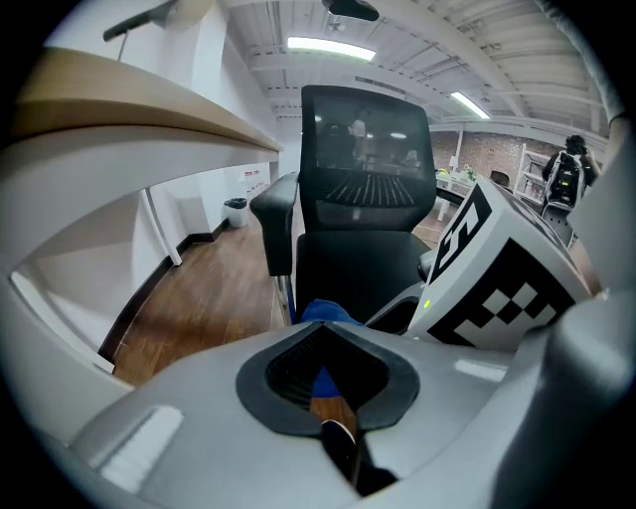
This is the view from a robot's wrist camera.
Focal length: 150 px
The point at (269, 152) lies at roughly 47.6 cm from the camera.
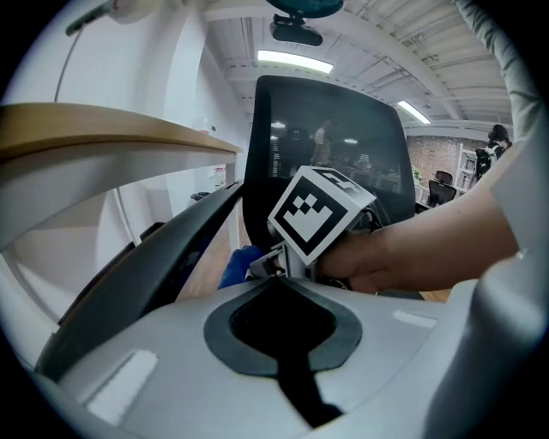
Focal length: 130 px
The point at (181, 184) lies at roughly 118.6 cm from the camera.
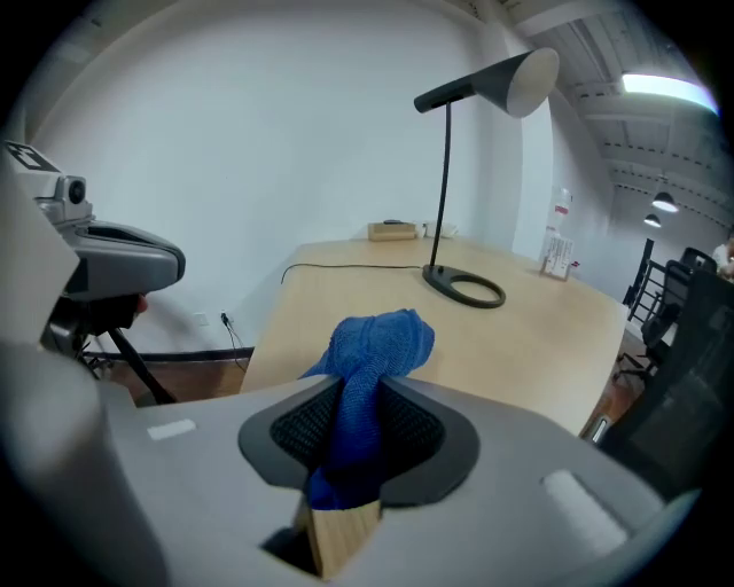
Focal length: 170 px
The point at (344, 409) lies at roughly 8.9 cm from the camera.
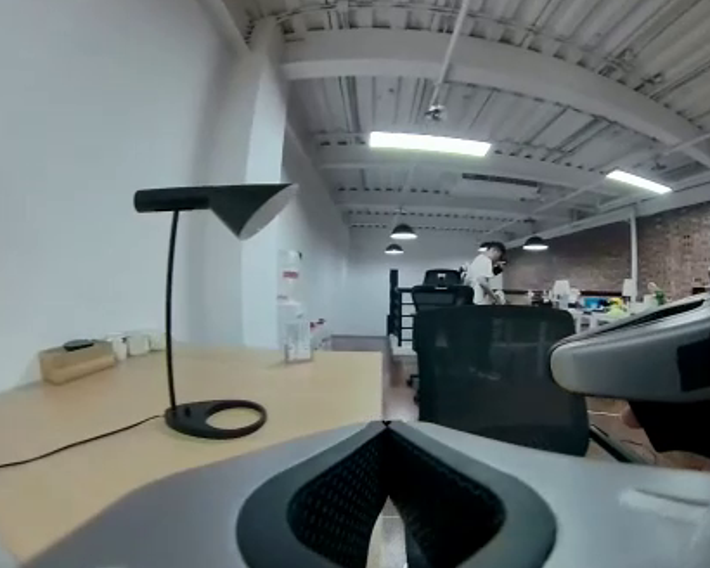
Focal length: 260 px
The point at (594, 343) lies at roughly 8.7 cm from the camera.
